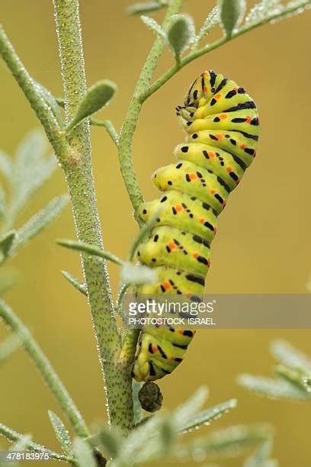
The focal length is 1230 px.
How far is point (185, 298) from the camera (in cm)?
21.1
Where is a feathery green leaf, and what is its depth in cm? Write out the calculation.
Position in the image: (271, 388)
Edge pixels: (237, 378), (308, 397)
Size in pixels = sqrt((308 - 237)^2 + (397 - 378)^2) = 73 px
True size ≈ 1.0 cm
Depth = focal length * true size / size in pixels = 1230 * 1.0 / 73 = 16.8 cm
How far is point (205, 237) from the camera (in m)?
0.220
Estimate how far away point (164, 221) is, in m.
0.220
